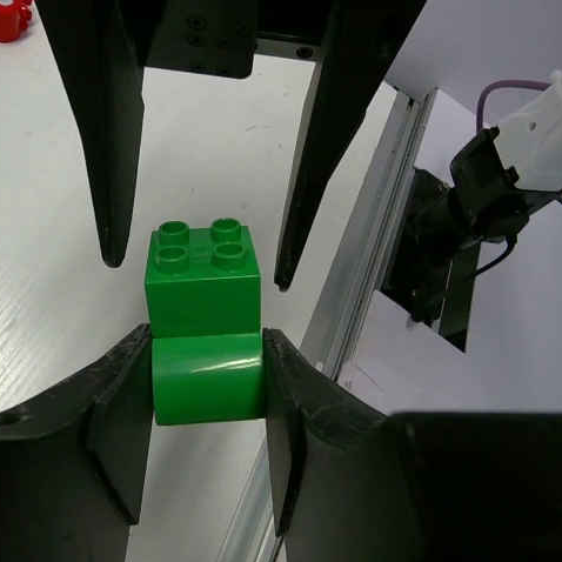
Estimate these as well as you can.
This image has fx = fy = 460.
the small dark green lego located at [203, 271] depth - 129 millimeters
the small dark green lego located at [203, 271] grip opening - 32 millimeters
